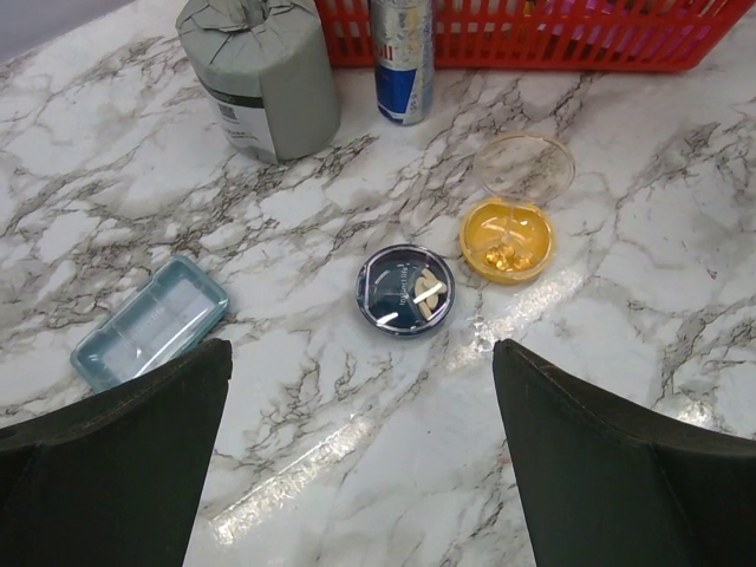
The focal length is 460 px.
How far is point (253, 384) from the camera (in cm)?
34.9
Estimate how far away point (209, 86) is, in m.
0.343
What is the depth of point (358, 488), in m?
0.317
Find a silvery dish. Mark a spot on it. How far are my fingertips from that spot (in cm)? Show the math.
Where the fingertips would meet: at (361, 347), depth: about 14.9 cm
Silvery dish: at (405, 289), depth: about 35.5 cm
Ahead = object depth - fingertip depth = 35.5 - 14.9 = 20.6 cm
Right of the fingertips: about 2.5 cm
Down from the fingertips: about -1.8 cm
Distance = sqrt(ahead^2 + right^2 + down^2) = sqrt(20.6^2 + 2.5^2 + (-1.8)^2) = 20.8 cm
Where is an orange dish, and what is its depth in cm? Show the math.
Location: (507, 240)
Opposite edges: (461, 233), (553, 250)
Span in the image = sqrt((553 - 461)^2 + (250 - 233)^2) = 94 px
Actual span: about 7.2 cm
Distance = focal length * actual span / span in the image = 460 * 7.2 / 94 = 35.2 cm
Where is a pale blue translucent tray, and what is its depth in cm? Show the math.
Location: (150, 323)
Opposite edges: (91, 387), (210, 277)
Span in the image = sqrt((210 - 91)^2 + (387 - 277)^2) = 162 px
Actual span: about 11.6 cm
Distance = focal length * actual span / span in the image = 460 * 11.6 / 162 = 32.9 cm
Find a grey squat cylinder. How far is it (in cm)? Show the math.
Location: (260, 77)
Opposite edges: (204, 88), (328, 59)
Span in the image = sqrt((328 - 204)^2 + (88 - 59)^2) = 127 px
Actual span: about 9.7 cm
Distance = focal length * actual span / span in the image = 460 * 9.7 / 127 = 35.1 cm
